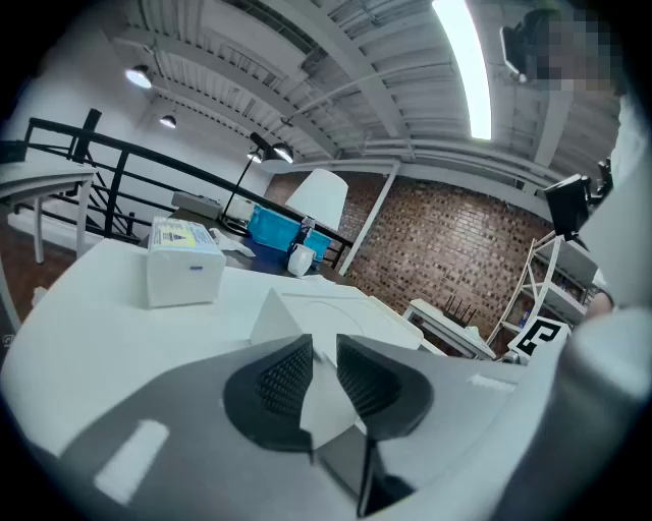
Which lies at a shorter distance from the camera: point x=296, y=118 or point x=270, y=245?
Answer: point x=270, y=245
what depth is point x=382, y=353 at
Measure in mm. No need to be exact. Number only.
Answer: 74
Kindly provide the distance between point x=299, y=362 and point x=296, y=118. Measure in mm. No need to be exact. Number only.
Answer: 4030
